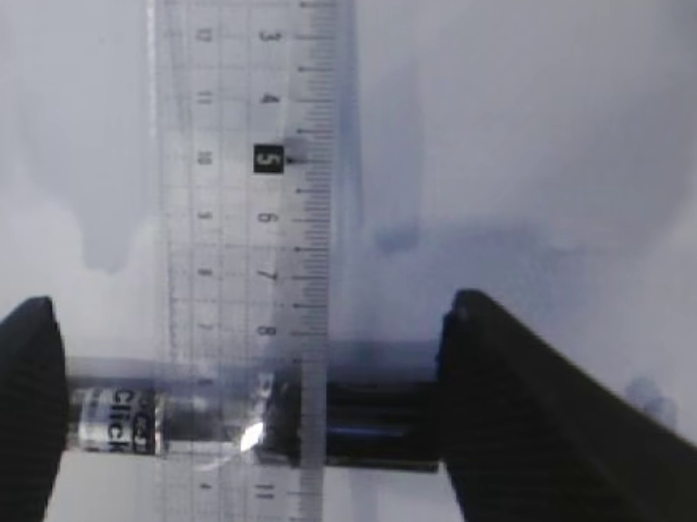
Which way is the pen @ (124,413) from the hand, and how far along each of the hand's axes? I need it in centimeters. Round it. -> Left: 2 centimetres; down: 3 centimetres; forward: 1 centimetre.
